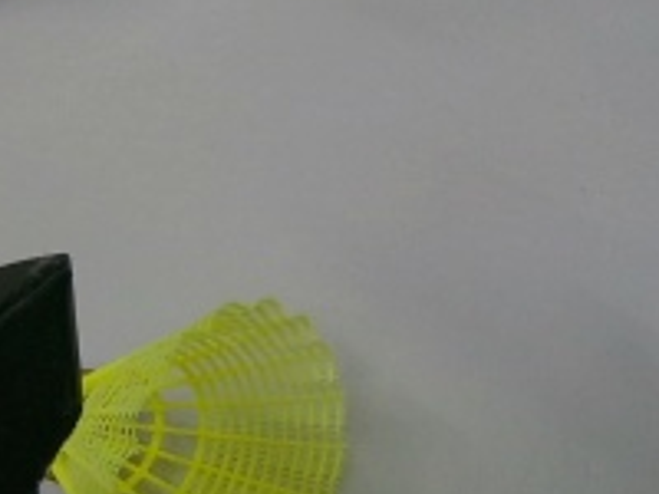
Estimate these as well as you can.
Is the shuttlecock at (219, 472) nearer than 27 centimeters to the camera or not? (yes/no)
Yes.
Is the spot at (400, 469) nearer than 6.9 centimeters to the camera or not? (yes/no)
No.
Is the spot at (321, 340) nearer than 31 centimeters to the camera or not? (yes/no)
Yes.
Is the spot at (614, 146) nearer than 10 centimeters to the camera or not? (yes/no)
No.
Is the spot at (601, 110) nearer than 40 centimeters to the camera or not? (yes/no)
Yes.
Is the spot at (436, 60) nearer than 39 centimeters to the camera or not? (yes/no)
Yes.
